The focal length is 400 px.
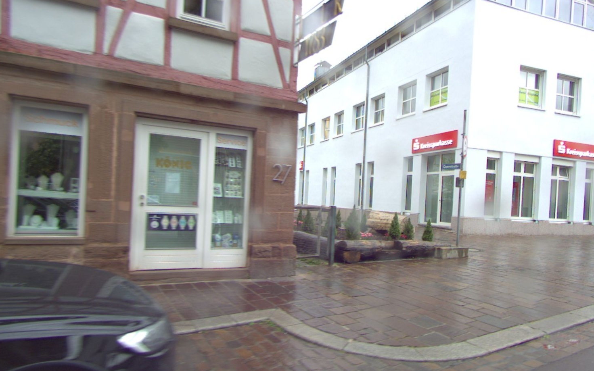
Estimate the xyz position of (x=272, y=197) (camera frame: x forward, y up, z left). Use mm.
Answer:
(6673, -203, 408)

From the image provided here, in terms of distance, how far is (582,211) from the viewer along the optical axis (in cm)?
1831

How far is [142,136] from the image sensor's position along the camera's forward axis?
586 centimetres

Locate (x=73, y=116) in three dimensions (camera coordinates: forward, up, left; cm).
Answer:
(551, 91, 308)

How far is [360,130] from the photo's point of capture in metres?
23.3

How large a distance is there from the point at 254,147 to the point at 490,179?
43.2 ft

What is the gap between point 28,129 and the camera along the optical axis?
17.9ft

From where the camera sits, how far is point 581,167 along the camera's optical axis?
722 inches

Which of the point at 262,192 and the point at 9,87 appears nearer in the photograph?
the point at 9,87

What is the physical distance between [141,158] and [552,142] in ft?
57.0

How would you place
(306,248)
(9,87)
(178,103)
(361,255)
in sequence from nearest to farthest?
(9,87) → (178,103) → (306,248) → (361,255)

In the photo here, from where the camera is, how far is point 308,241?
352 inches

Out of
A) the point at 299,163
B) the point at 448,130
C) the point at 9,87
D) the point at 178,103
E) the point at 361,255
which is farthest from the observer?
the point at 299,163

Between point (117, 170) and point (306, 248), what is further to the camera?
point (306, 248)

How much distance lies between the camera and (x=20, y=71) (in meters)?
5.11

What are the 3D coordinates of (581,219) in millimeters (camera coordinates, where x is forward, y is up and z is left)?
(18261, -1516, -13104)

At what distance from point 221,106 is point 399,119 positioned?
14.9 meters

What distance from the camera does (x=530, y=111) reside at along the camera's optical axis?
657 inches

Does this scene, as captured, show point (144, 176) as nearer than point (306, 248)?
Yes

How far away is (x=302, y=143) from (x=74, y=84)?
26.9 m

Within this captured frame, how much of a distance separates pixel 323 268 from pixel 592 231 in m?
16.6

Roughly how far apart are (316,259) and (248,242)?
2010mm

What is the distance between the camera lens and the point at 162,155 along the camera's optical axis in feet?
20.0
